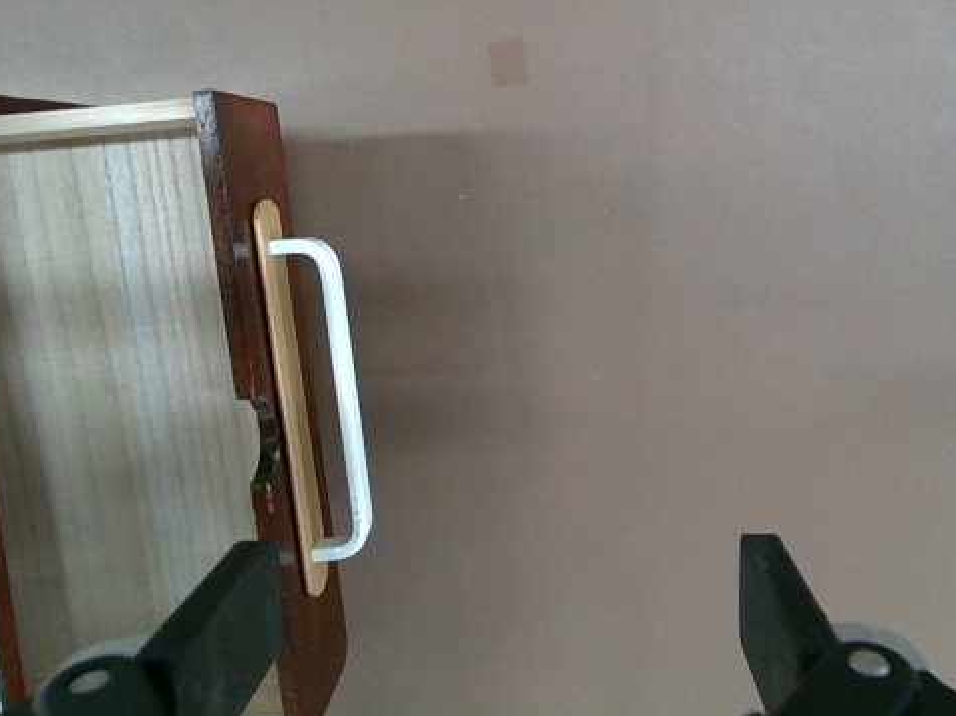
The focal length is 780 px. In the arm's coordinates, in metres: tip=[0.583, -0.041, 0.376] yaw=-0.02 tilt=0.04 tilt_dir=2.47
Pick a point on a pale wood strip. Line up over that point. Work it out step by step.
Pale wood strip: pixel (155, 115)
Where the gripper would land: (560, 263)
Error right in the image ≈ -0.193 m
Error up in the image ≈ 0.095 m
Image right, in the arm's axes = (cos(yaw), sin(yaw)) = (cos(-0.02), sin(-0.02)) = (1.000, -0.020)
Image up, in the arm's axes = (-sin(yaw), cos(yaw)) = (0.020, 1.000)
Move = error right × image right + error up × image up = -0.193 × (1.000, -0.020) + 0.095 × (0.020, 1.000) = (-0.191, 0.099) m
Target = tip + move = (0.583, -0.041) + (-0.191, 0.099) = (0.392, 0.058) m
Distance to move = √((-0.191)² + 0.099²) = 0.215 m
Already lined up (within 0.02 m)? 0.215 ≥ 0.02, so no
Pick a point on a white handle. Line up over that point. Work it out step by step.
White handle: pixel (335, 548)
Where the gripper would land: (560, 263)
Error right in the image ≈ -0.112 m
Error up in the image ≈ -0.126 m
Image right, in the arm's axes = (cos(yaw), sin(yaw)) = (cos(-0.02), sin(-0.02)) = (1.000, -0.020)
Image up, in the arm's axes = (-sin(yaw), cos(yaw)) = (0.020, 1.000)
Move = error right × image right + error up × image up = -0.112 × (1.000, -0.020) + (-0.126) × (0.020, 1.000) = (-0.115, -0.124) m
Target = tip + move = (0.583, -0.041) + (-0.115, -0.124) = (0.468, -0.165) m
Distance to move = √((-0.115)² + (-0.124)²) = 0.169 m
Already lined up (within 0.02 m)? 0.169 ≥ 0.02, so no
